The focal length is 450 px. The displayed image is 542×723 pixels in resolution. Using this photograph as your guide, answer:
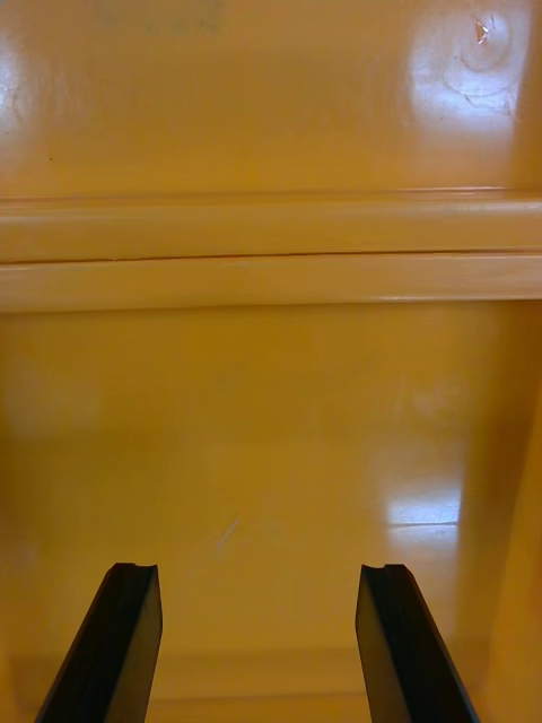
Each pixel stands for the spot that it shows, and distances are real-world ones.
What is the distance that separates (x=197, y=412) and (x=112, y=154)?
0.122 meters

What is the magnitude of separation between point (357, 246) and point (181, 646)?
0.263m

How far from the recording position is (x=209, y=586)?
0.258 meters

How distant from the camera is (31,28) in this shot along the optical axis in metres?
0.169

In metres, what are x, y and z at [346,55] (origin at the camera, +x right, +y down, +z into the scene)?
(0.034, -0.122, 0.176)

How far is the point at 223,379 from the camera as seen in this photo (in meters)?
0.217

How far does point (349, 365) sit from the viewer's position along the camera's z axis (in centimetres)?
21.8

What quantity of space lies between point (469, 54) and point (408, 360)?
0.429 feet

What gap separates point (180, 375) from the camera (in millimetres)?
216

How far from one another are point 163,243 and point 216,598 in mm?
216

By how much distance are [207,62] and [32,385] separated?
0.534ft

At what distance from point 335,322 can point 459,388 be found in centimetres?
7.3

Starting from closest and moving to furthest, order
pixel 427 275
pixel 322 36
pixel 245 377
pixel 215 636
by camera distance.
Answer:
pixel 427 275
pixel 322 36
pixel 245 377
pixel 215 636

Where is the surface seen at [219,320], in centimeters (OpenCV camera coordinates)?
(-1.9, -1.9, 20.8)

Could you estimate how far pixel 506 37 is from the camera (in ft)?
0.581

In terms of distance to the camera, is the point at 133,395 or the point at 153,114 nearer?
the point at 153,114

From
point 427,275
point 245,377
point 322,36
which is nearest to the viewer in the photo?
point 427,275

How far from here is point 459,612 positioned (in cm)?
27.4

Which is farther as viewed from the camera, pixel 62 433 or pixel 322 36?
pixel 62 433

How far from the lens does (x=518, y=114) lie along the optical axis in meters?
0.186

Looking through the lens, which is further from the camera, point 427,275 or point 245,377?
point 245,377

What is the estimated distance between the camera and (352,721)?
287 millimetres

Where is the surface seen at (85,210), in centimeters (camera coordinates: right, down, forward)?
(-5.3, -4.5, 13.3)
